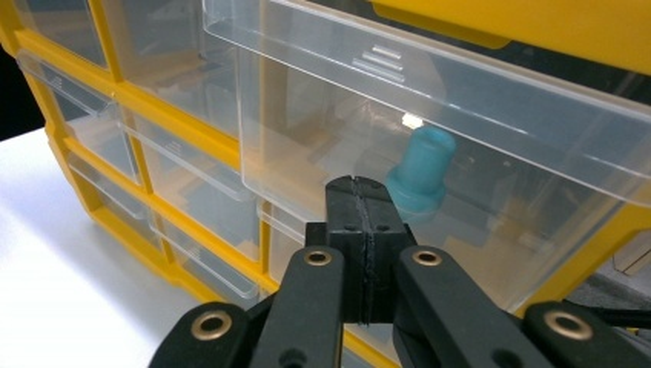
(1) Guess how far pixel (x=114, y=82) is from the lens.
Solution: 20.6 centimetres
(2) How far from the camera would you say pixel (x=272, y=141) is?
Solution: 15.5 centimetres
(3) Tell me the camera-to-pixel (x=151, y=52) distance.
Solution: 18.4 centimetres
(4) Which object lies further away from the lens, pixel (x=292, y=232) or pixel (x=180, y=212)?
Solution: pixel (x=180, y=212)
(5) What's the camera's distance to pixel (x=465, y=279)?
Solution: 6.7 centimetres
